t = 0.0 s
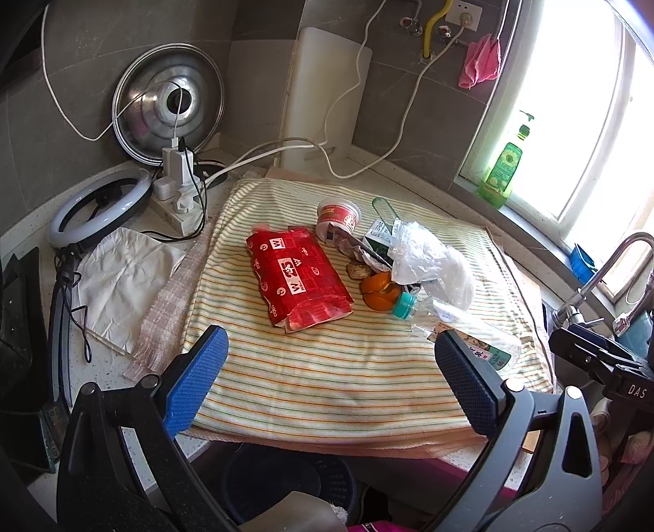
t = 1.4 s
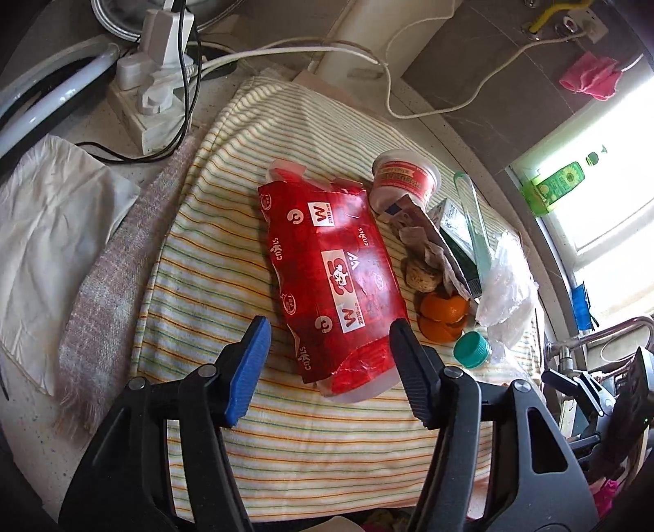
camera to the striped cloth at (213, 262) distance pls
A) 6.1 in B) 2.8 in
A)
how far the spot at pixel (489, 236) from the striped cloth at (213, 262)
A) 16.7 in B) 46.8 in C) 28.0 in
A)
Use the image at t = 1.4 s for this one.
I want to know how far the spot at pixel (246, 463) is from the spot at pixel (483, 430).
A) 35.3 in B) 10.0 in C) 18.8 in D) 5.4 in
B)
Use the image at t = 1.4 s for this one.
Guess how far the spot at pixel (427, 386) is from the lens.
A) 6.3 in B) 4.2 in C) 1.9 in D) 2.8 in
D)
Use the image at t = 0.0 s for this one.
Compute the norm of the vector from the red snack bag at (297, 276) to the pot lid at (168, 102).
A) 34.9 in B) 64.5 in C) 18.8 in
C)
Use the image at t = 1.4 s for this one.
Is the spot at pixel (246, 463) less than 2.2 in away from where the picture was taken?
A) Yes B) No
B)
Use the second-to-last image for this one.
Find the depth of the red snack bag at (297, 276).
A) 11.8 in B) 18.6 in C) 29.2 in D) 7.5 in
A)
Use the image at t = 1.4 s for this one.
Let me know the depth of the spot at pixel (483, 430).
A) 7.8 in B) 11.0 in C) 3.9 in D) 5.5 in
A)
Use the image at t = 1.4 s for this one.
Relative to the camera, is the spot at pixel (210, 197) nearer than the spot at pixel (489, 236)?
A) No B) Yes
B)
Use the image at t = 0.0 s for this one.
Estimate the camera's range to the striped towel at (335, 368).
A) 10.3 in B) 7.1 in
A)
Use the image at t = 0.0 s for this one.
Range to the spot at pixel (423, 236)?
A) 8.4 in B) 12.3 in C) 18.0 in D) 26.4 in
B)
